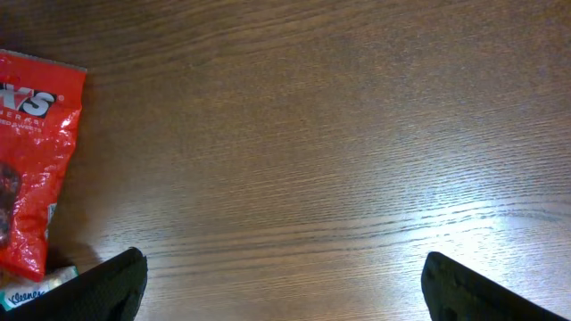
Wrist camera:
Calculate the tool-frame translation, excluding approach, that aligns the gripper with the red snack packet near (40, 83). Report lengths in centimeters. The gripper should go 17.4cm left and 3.6cm up.
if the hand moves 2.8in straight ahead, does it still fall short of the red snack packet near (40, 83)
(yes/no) Yes
